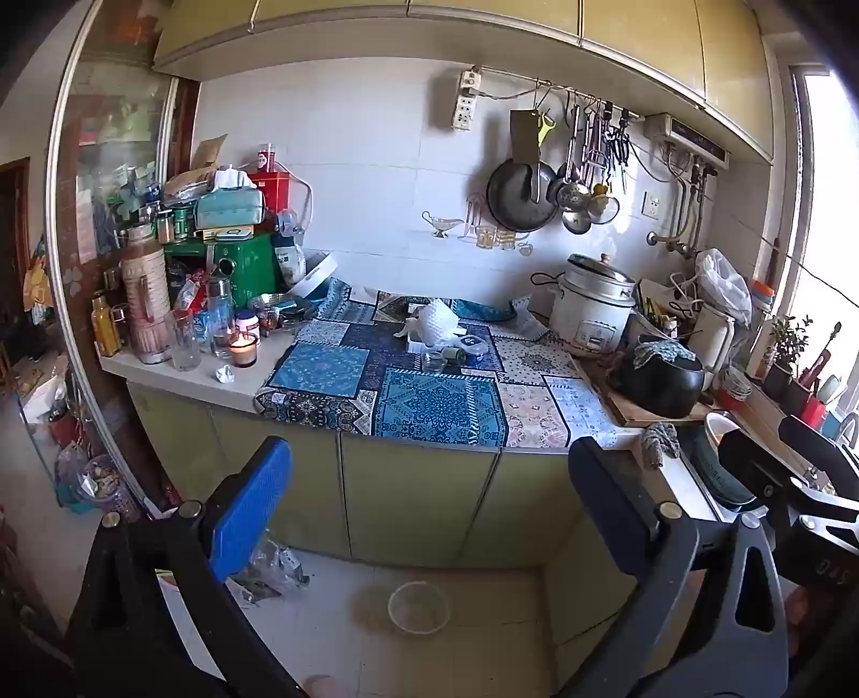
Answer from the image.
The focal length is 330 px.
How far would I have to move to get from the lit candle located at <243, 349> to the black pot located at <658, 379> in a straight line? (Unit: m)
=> 0.903 m
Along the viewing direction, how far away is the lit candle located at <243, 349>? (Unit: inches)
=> 24.4 in
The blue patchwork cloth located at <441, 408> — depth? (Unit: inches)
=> 24.3 in
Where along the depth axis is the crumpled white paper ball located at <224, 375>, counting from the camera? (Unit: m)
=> 0.576 m
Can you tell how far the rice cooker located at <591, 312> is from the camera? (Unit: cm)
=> 79.9 cm
